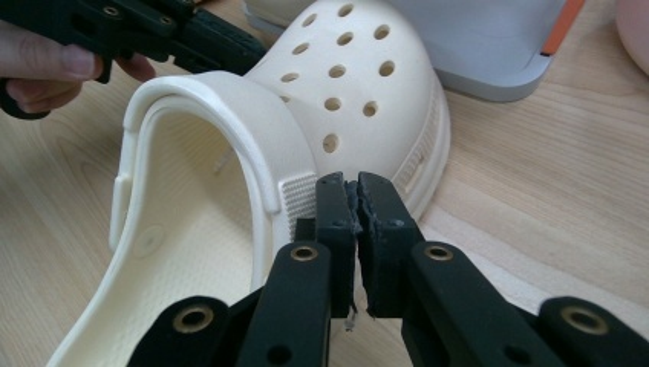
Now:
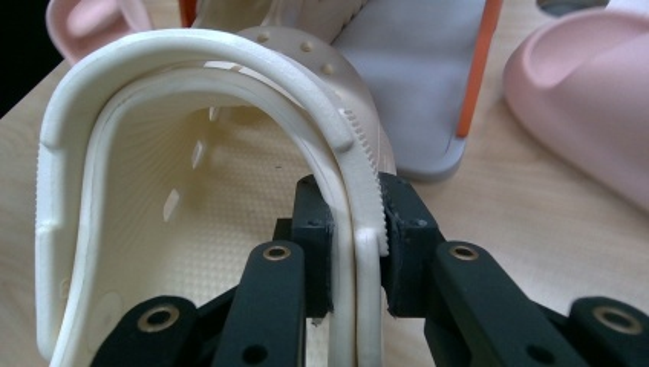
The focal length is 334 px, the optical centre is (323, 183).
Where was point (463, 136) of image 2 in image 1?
[548, 55]
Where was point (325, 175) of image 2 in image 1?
moved
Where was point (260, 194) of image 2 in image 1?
hidden
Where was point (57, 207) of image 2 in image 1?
moved
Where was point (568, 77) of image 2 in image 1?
out of view
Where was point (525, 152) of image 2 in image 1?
[622, 84]
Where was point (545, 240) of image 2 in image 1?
[621, 178]
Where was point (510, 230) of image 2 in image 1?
[580, 161]
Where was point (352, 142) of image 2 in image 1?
moved
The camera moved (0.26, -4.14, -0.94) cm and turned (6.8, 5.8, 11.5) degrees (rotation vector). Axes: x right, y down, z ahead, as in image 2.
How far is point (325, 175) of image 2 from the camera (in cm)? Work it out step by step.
Match in image 1: it moved, so can't triangulate
Estimated depth ≈ 8.9 cm
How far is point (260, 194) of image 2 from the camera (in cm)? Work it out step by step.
Match in image 1: hidden, so can't triangulate
Estimated depth ≈ 18.9 cm
